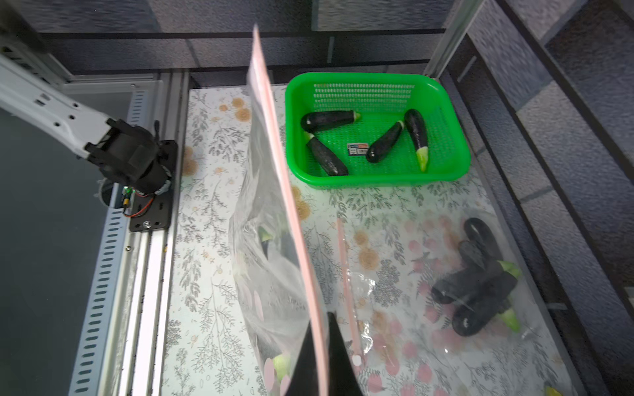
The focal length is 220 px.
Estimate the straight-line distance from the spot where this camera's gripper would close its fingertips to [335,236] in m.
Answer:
0.37

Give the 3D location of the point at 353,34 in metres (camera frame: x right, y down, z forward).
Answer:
(0.086, -0.403, 0.581)

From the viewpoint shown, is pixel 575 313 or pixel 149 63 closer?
pixel 575 313

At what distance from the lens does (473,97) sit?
59.1 centimetres

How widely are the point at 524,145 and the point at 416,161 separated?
0.22 metres

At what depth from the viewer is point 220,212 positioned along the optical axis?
1.514 feet

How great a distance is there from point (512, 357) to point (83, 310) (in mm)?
767

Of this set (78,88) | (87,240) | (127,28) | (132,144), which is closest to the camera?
(132,144)

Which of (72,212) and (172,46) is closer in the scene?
(72,212)

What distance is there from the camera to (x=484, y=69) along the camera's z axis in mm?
551

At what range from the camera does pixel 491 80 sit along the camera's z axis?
0.54 meters

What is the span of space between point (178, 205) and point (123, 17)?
1.290ft

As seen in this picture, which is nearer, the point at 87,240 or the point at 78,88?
the point at 87,240

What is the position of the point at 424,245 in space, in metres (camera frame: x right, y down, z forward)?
(0.225, 0.092, 0.477)

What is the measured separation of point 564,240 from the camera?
1.419 feet

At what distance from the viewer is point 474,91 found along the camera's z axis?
0.59 m

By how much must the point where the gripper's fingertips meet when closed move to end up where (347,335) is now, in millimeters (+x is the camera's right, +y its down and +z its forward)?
(48, 177, 305)

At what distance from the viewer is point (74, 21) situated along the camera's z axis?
0.47 meters

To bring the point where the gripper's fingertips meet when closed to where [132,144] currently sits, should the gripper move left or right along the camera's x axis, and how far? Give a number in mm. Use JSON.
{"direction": "left", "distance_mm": 301}

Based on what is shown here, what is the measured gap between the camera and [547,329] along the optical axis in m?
0.44

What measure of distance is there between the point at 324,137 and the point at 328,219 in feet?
0.66

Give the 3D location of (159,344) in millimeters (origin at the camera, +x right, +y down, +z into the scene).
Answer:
(-269, 225, 370)

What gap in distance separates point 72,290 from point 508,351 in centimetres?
79.4

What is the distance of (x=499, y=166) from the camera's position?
1.780 ft

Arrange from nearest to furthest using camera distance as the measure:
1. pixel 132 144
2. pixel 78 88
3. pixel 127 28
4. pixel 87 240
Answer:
pixel 132 144 → pixel 87 240 → pixel 127 28 → pixel 78 88

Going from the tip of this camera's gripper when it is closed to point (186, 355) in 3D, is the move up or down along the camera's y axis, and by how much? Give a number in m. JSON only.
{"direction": "down", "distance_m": 0.190}

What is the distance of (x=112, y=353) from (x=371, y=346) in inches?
16.98
